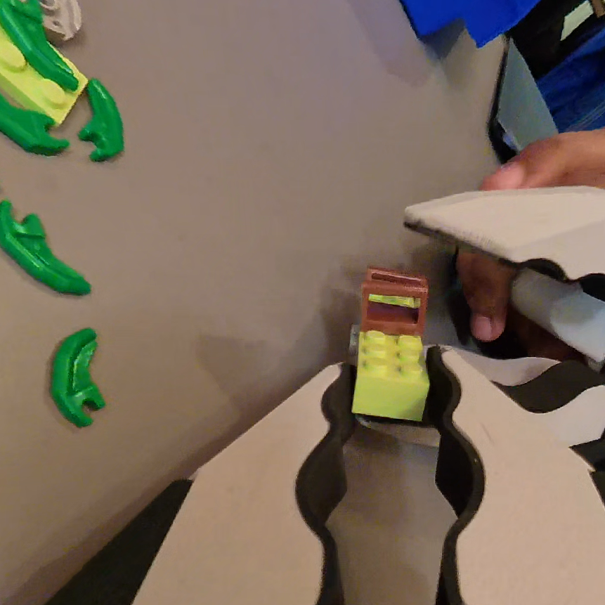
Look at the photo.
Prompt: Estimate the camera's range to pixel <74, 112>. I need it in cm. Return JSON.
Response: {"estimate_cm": 14.3}

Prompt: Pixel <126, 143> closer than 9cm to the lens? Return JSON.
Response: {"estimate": false}

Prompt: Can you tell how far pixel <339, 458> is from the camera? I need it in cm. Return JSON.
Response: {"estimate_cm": 10.0}

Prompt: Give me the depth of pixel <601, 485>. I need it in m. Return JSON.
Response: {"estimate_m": 0.082}

